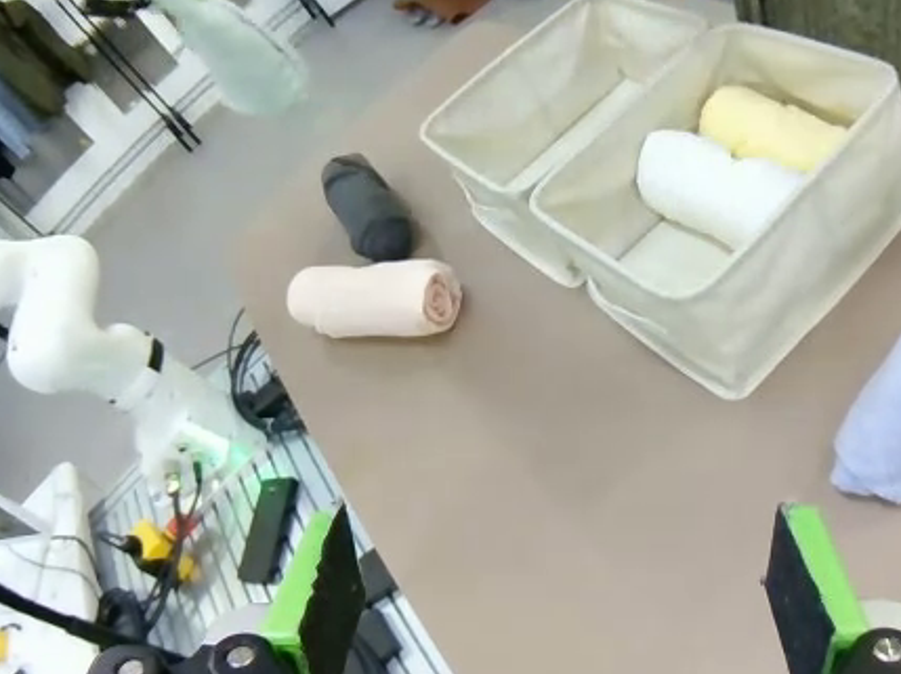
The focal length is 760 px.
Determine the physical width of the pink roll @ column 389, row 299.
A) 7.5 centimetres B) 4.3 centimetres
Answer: A)
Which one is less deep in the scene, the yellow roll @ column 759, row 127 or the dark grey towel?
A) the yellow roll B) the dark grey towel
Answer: A)
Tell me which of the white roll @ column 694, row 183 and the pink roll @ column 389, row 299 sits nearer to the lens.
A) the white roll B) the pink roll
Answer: A)
